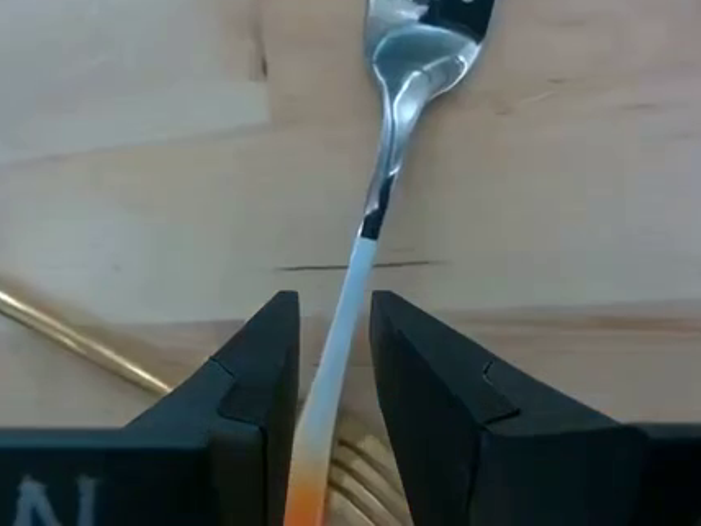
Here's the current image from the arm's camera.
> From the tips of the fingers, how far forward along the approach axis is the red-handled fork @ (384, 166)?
About 0.9 inches, forward only.
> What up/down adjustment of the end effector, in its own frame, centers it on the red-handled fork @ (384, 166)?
Move 1.1 inches up.
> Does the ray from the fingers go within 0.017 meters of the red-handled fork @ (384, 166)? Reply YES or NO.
NO.
